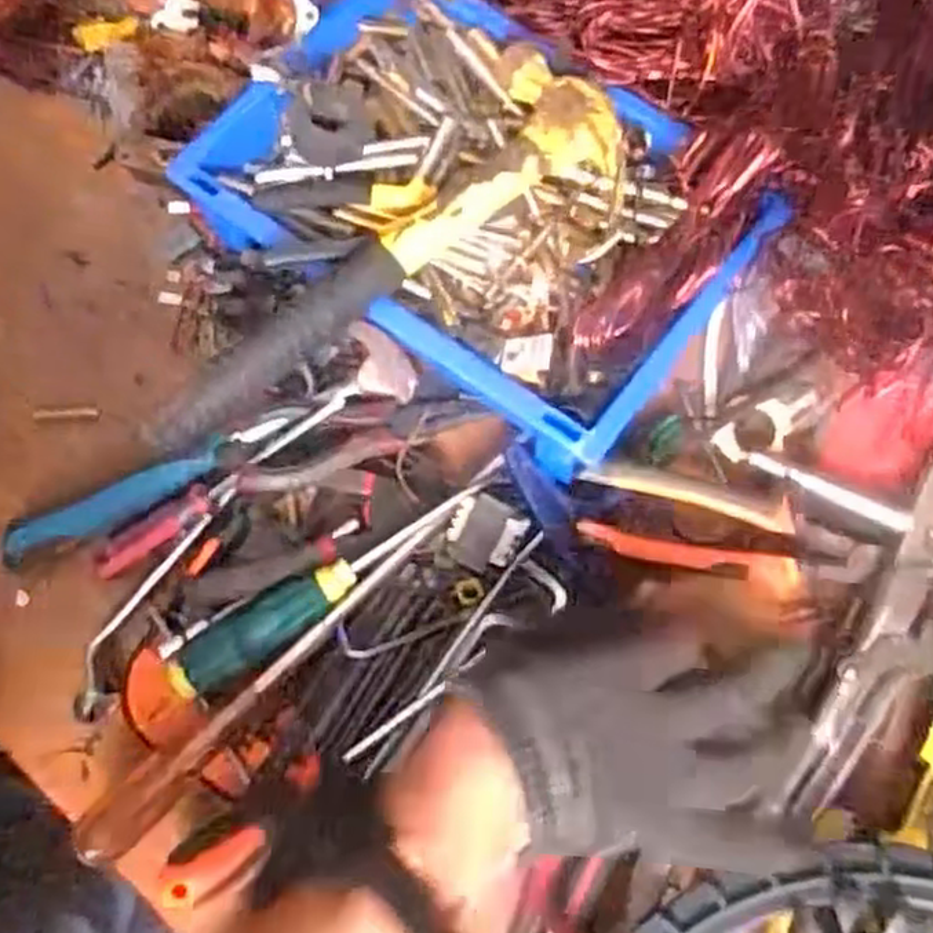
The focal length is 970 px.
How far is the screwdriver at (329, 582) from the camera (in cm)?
56.4
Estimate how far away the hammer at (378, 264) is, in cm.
54.6
